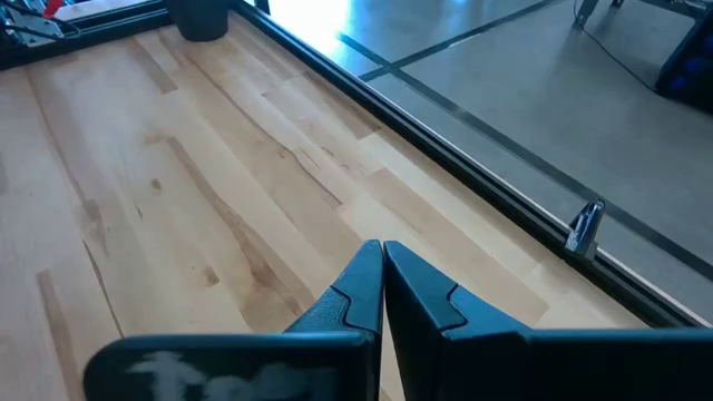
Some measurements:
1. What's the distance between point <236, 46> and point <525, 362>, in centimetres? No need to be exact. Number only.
67
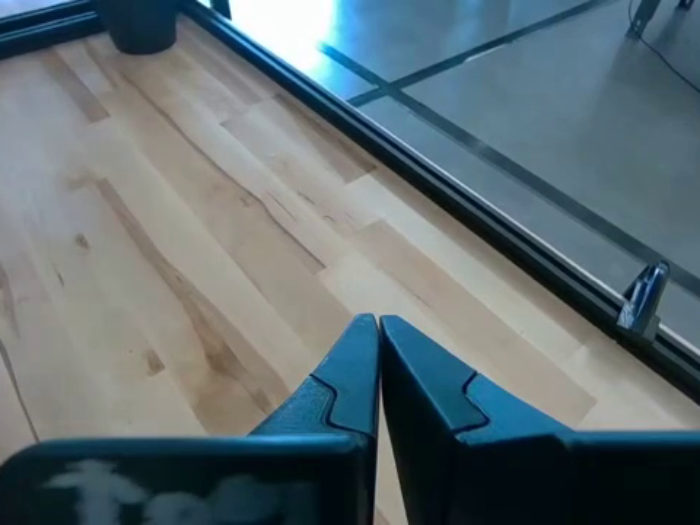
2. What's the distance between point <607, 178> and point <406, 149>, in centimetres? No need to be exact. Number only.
161
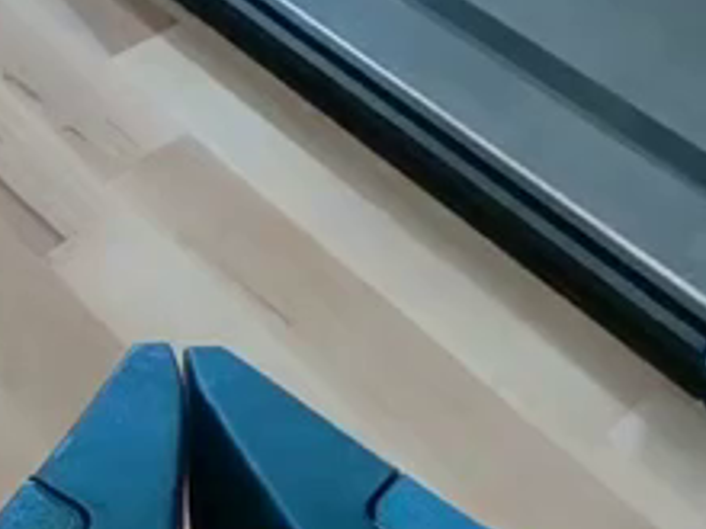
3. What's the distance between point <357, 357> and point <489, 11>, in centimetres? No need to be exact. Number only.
163
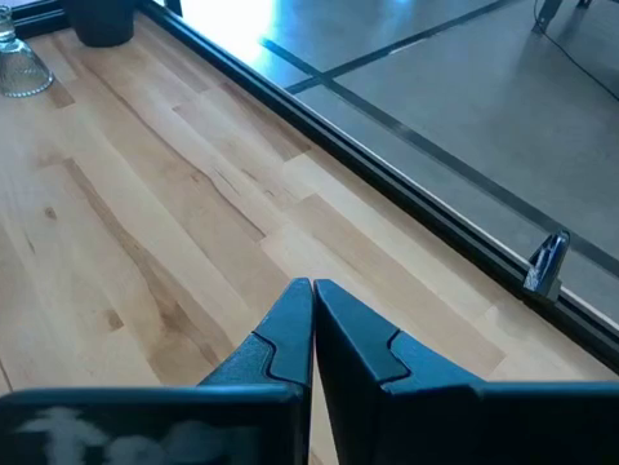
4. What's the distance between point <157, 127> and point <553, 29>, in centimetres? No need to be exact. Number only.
296
